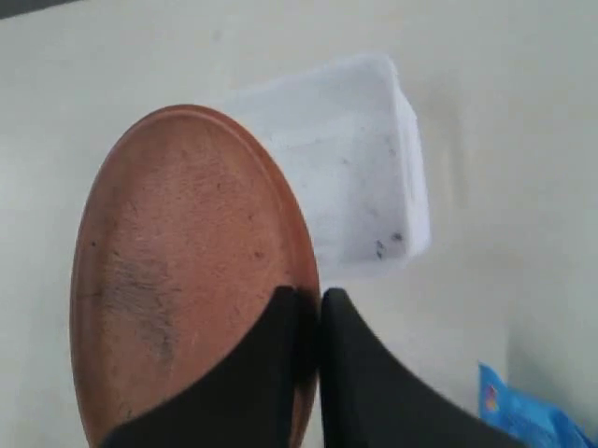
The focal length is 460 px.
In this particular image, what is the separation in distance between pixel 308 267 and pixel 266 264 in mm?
19

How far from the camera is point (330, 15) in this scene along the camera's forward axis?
397 millimetres

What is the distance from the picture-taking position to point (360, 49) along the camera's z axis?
1.255ft

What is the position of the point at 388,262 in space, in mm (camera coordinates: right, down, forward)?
(70, 44, 358)

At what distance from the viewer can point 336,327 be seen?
0.305ft

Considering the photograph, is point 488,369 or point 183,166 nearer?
point 183,166

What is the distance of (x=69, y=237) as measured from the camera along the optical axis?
540mm

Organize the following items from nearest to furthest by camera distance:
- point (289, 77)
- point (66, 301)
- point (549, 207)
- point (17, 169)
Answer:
point (549, 207)
point (289, 77)
point (66, 301)
point (17, 169)

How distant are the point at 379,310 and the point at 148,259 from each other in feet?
0.742

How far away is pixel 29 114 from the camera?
1.952 feet

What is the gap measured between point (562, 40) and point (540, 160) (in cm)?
8.1

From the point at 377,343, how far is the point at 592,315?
270 mm

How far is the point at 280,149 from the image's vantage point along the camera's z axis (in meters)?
0.411

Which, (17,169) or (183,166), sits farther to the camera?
(17,169)

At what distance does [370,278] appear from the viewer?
1.194 feet

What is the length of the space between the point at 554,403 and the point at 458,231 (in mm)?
125

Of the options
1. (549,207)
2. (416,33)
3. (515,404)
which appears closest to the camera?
(515,404)

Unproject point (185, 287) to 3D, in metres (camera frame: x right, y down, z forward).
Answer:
(-0.040, 0.029, 0.164)

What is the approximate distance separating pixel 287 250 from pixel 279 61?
32.1 cm

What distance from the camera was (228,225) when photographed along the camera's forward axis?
15.0 centimetres

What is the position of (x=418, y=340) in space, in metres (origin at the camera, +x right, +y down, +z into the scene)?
(0.089, 0.100, 0.344)

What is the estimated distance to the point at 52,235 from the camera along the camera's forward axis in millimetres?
556

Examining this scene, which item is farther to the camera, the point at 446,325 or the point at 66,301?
the point at 66,301
